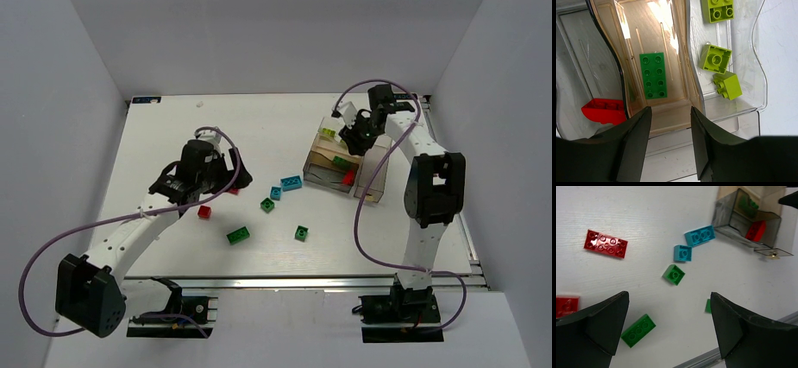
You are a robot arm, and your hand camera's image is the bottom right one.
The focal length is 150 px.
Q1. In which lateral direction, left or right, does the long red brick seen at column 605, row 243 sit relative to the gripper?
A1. Left.

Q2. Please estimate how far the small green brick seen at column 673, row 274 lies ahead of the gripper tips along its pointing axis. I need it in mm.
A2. 120mm.

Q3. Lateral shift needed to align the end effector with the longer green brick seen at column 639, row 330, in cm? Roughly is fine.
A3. Left: 6cm.

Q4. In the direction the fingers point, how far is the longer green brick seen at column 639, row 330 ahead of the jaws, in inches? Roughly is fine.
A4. 1in.

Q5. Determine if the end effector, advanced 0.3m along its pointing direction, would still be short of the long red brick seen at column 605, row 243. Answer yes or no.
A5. No.

